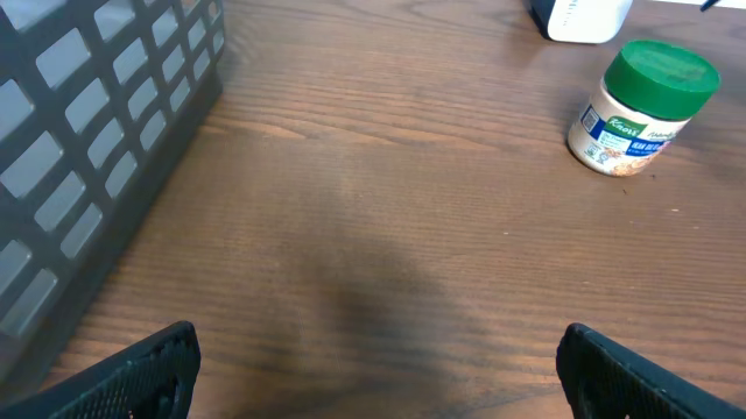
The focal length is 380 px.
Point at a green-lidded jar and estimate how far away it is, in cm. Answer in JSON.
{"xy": [659, 83], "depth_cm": 24.1}
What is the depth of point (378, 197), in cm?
26.9
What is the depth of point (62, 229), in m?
0.157
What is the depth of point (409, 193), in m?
0.274
